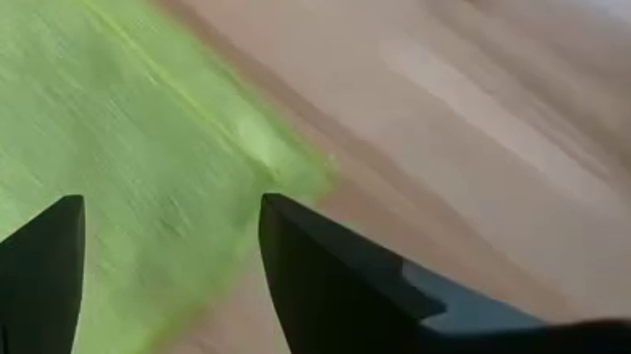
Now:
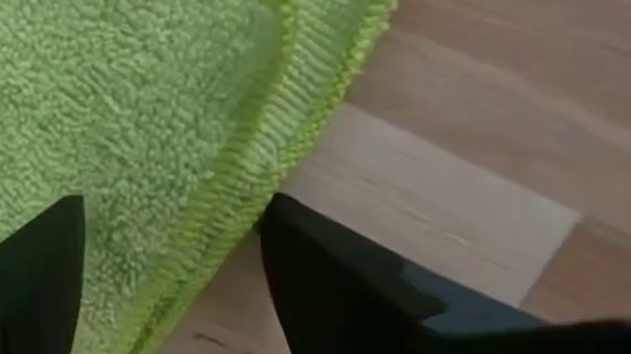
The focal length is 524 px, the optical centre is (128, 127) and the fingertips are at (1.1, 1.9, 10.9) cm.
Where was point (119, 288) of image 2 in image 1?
[154, 298]
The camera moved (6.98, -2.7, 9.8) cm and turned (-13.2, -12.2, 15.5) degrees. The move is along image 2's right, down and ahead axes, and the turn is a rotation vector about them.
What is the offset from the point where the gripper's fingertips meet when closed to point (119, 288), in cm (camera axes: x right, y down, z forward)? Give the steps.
In image 1: (154, 298)
Lens distortion: small
Corrected for the turn = (154, 298) rotated by (13.2, 12.2, -15.5) degrees = (293, 149)
Disparity in x = 293 - 119 = 174 px
Pixels from centre = 293 - 128 = 165 px
Depth = (focal length * move right - pixels from centre * move ahead) / disparity = (524 * 6.98 - 165 * 9.8) / 174 = (3657.52 - 1617) / 174 = 2040.52 / 174 = 11.7 cm
Right of the camera = (x - centre x) * depth / focal length = (119 - 128) * 11.7 / 524 = -0.2 cm
Down from the camera = (y - centre y) * depth / focal length = (288 - 127) * 11.7 / 524 = 3.6 cm
From the fingertips = (right, down, depth) - fingertips = (-0.2, 3.6, 11.7) - (1.1, 1.9, 10.9) = (-1.3, 1.7, 0.8) cm
Would closing now pinch that exact spot? no
